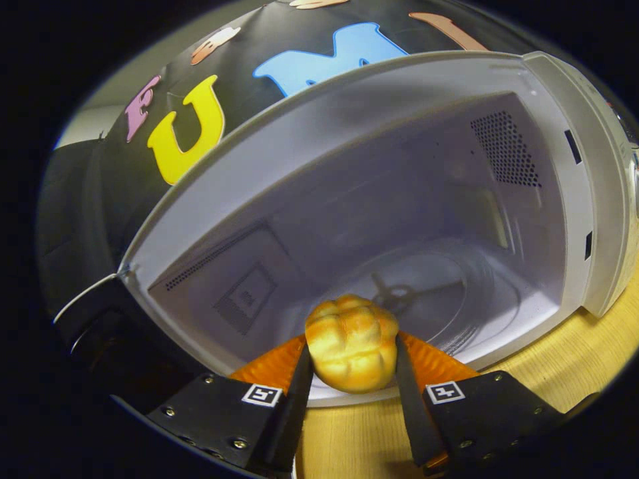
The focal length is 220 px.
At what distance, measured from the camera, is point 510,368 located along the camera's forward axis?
88 mm

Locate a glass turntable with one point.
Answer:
[454, 293]

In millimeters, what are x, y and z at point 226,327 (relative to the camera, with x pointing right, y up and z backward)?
(-94, -95, -182)

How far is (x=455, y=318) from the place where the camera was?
0.489 ft

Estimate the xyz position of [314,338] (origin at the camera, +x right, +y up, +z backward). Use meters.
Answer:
(-0.005, -0.063, -0.110)

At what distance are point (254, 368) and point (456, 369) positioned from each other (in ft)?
0.316

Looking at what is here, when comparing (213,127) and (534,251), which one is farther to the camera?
(213,127)

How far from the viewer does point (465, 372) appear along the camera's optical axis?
0.203ft

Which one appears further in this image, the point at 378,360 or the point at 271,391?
the point at 378,360

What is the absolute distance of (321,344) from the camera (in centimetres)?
10.5

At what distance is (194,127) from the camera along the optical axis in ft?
1.361

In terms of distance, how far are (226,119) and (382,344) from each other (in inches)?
21.29

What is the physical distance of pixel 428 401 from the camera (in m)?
0.047

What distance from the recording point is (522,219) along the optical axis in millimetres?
106

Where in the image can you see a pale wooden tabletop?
(594,346)

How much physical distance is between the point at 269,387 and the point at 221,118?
21.71 inches

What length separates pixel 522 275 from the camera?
12.3 centimetres

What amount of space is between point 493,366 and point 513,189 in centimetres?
16.0

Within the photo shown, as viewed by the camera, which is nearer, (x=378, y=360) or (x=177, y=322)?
(x=378, y=360)

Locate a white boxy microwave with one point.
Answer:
(594, 199)
